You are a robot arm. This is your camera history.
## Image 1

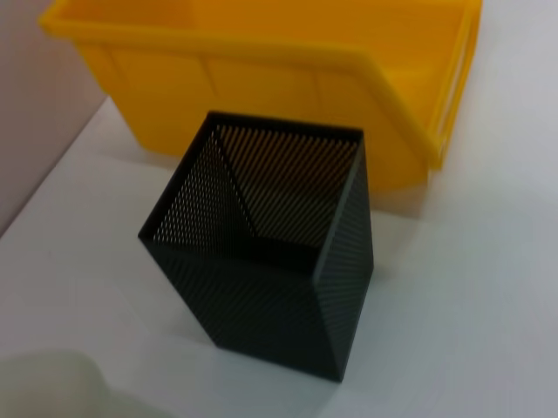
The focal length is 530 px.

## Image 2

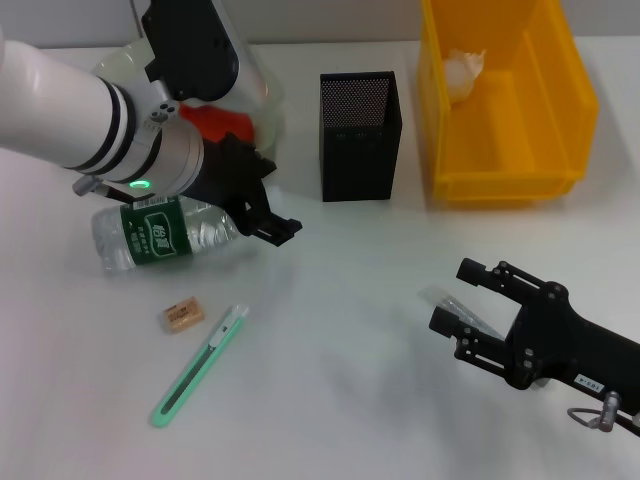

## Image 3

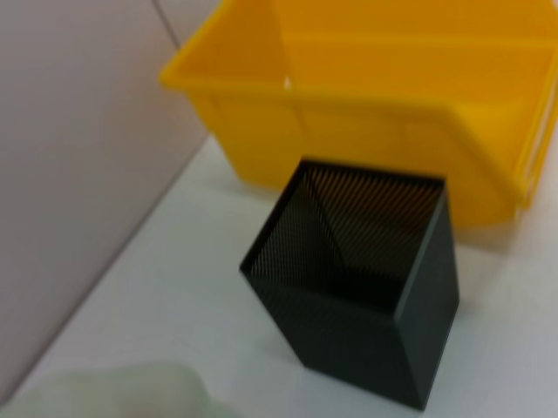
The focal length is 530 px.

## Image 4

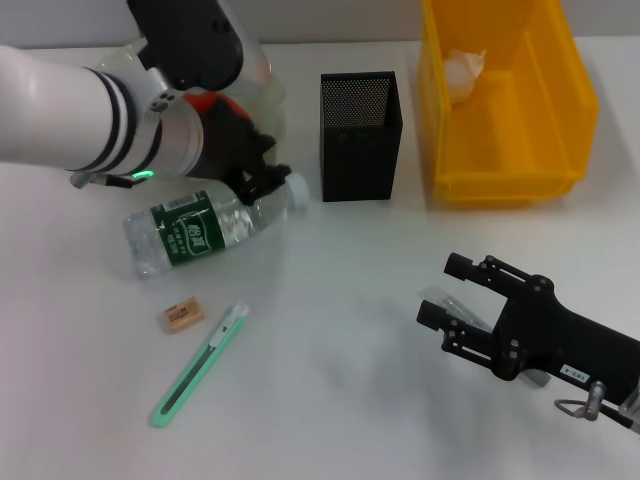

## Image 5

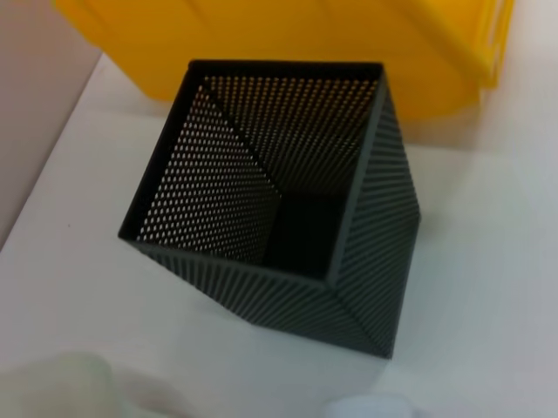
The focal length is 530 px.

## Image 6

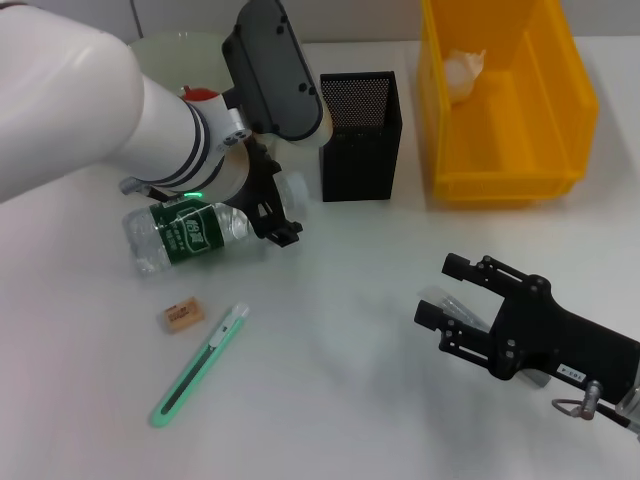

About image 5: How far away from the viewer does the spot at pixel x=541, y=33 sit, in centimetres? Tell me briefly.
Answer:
The depth is 27 cm.
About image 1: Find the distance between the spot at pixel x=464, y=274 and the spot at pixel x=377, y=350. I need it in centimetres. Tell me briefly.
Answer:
Best guess: 6 cm.
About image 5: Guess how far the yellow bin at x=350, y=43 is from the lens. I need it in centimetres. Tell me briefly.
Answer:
Approximately 22 cm.
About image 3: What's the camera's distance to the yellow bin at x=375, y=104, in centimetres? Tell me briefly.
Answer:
Around 27 cm.
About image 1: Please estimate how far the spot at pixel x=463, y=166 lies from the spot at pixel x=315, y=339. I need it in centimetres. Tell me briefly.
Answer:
That's roughly 17 cm.
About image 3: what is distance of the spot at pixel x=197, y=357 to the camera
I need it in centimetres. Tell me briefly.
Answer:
Roughly 34 cm.
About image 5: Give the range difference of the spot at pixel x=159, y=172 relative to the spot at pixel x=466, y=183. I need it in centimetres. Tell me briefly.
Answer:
-7 cm, approximately.
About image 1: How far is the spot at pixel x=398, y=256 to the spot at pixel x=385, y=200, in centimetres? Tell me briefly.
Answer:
I get 4 cm.
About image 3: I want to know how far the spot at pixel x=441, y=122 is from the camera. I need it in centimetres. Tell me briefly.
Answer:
I'd estimate 26 cm.
